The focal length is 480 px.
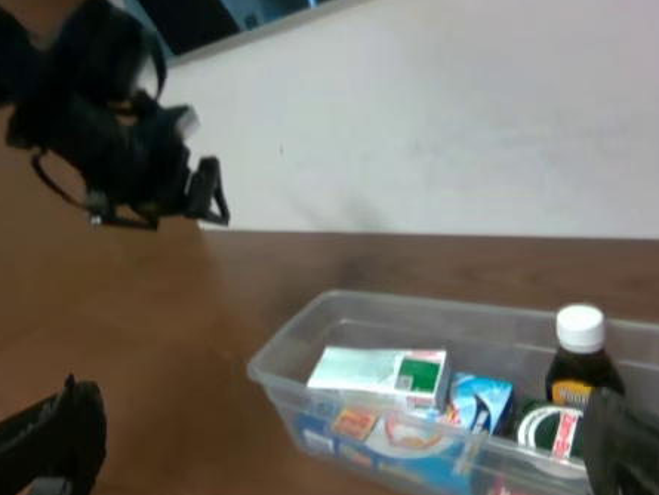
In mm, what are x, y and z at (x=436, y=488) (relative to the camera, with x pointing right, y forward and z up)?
(77, 341, -173)

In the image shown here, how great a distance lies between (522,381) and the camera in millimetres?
399

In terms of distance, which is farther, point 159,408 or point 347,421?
point 159,408

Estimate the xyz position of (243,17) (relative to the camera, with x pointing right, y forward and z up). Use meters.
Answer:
(-0.155, 0.875, 0.419)

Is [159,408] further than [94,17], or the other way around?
[159,408]

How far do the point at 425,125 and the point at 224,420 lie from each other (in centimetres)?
47.1

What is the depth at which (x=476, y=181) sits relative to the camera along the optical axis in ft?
2.239

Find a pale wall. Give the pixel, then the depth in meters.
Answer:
[541,117], 0.585 meters

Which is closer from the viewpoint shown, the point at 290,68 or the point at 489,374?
the point at 489,374

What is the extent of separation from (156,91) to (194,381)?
0.343 meters

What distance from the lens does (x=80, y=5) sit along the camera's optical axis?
15.09 inches

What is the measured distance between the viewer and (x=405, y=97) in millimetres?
685

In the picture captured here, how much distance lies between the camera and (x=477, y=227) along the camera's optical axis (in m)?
0.716

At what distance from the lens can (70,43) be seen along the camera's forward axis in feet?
1.220

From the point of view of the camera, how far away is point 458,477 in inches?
12.56

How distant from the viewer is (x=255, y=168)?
957 mm

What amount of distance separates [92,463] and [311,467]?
36.0 centimetres

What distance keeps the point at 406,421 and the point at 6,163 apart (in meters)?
0.893

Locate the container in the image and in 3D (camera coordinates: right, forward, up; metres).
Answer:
(462, 310), at (0.112, 0.399, -0.053)
